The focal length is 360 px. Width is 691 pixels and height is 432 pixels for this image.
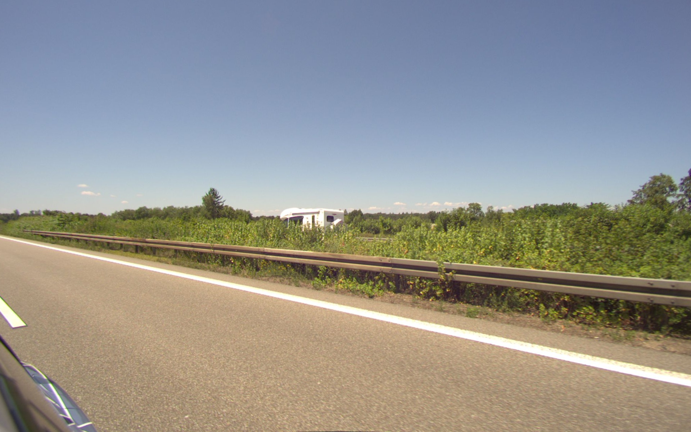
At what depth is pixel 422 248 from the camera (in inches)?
285

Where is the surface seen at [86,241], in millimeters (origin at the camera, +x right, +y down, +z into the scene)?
(-14797, 1521, 20963)

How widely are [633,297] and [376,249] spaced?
502 cm

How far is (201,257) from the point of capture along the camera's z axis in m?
12.3

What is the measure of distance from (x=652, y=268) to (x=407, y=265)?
3451 millimetres

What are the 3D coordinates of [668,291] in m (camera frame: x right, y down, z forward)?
(3.97, 0.90, 4.35)

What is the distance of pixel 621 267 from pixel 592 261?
1.14m

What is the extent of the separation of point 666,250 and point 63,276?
13101 mm

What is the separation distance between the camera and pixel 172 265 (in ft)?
39.0

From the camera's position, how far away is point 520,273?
17.5 feet

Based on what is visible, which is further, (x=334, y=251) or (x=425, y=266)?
(x=334, y=251)

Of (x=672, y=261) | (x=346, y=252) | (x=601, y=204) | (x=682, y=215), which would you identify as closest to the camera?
(x=672, y=261)

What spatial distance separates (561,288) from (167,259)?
42.5ft

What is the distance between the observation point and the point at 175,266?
1176cm

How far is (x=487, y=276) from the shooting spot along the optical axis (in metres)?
5.68

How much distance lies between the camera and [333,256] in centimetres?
774

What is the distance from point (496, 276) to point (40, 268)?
13.8 m

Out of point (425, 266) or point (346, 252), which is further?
point (346, 252)

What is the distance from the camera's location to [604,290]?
15.5ft

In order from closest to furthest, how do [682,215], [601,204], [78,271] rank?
[78,271] → [682,215] → [601,204]

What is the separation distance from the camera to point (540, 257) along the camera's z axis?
6.28 meters

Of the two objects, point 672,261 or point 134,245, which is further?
point 134,245

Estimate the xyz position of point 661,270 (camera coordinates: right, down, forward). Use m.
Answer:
(3.97, 0.68, 4.44)
